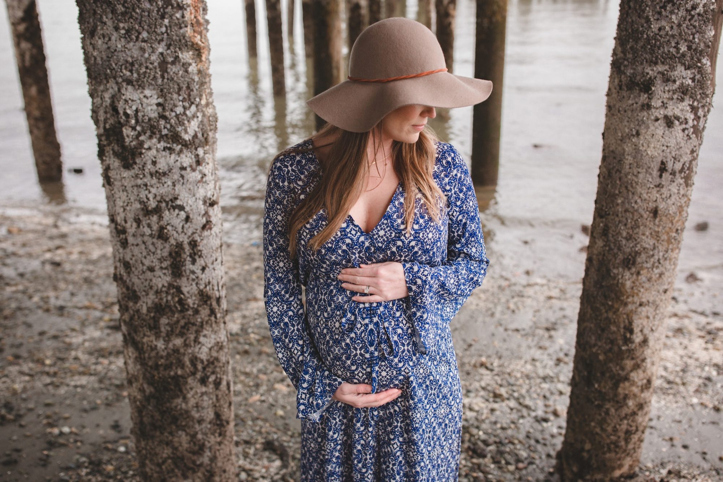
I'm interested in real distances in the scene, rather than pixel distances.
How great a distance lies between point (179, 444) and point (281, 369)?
1.66 metres

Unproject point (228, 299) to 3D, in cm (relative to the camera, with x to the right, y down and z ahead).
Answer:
(-106, 46, 477)

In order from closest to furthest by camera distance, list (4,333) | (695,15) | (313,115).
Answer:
(695,15)
(4,333)
(313,115)

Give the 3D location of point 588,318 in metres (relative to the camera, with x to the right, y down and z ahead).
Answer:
(1.03, 0.35, 2.70)

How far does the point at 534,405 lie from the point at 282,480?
155 cm

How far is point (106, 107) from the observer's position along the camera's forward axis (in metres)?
1.82

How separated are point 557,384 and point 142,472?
252cm

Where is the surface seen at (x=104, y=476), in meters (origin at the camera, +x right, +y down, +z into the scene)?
(-1.28, 1.17, 2.98)

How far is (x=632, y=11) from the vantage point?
2.22 m

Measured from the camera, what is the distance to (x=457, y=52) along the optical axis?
22.0 meters

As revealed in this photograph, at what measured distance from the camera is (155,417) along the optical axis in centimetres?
223

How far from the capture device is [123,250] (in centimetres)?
200

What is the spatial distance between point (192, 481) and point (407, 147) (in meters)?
1.58

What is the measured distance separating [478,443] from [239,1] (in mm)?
61966

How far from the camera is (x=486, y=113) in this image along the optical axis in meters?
7.02

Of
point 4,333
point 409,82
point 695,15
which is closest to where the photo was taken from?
point 409,82

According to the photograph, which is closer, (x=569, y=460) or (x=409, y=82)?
(x=409, y=82)

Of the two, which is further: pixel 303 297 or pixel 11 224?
pixel 11 224

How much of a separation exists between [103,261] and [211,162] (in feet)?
13.4

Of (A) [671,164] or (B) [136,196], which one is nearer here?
(B) [136,196]

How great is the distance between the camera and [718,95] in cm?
1399

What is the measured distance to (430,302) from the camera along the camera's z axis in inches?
76.5

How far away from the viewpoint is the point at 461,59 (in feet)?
67.6
